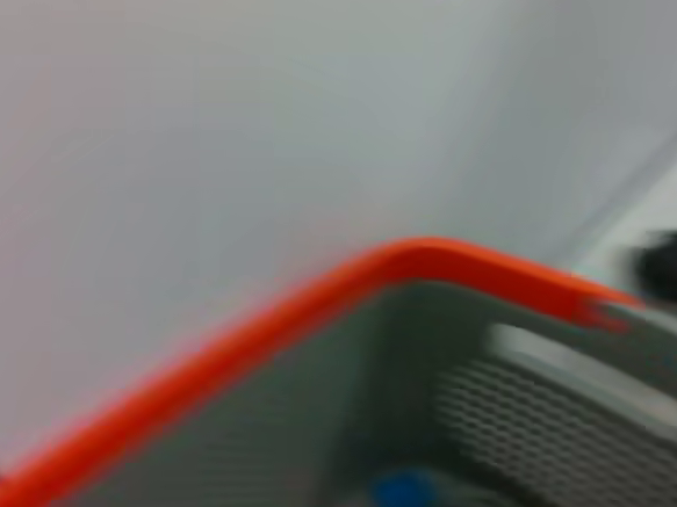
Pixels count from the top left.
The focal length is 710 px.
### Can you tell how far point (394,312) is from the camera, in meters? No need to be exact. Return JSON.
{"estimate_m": 0.41}

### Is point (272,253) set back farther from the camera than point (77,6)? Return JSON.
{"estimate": true}

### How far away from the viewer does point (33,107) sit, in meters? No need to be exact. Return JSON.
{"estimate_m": 0.25}

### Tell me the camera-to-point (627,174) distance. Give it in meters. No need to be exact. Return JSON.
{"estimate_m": 0.73}

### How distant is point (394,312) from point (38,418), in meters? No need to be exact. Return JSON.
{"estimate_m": 0.20}

